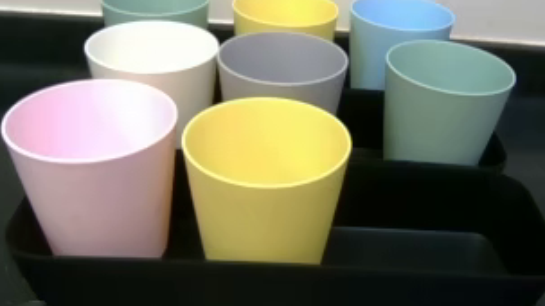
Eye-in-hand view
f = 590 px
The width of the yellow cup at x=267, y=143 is 2.6 in.
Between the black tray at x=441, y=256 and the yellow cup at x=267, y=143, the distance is 5.0 in.
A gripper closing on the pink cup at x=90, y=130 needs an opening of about 2.7 in.
